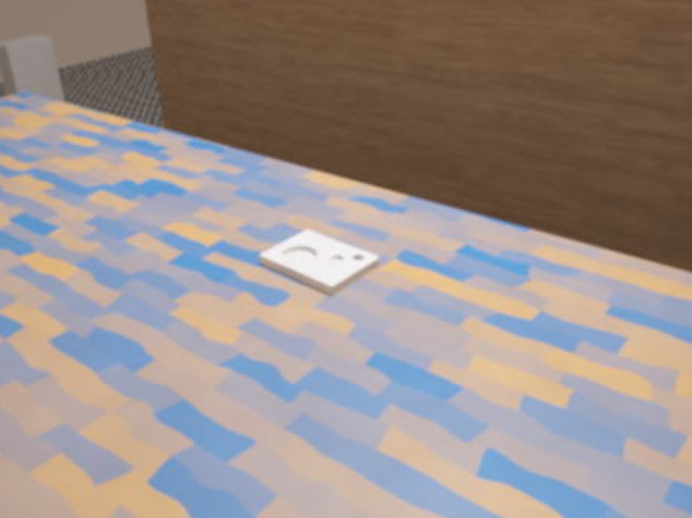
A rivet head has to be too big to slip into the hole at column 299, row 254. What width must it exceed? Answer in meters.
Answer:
0.04
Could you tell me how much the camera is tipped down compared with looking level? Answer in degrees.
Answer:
29
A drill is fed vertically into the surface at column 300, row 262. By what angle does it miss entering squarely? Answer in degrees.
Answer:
8
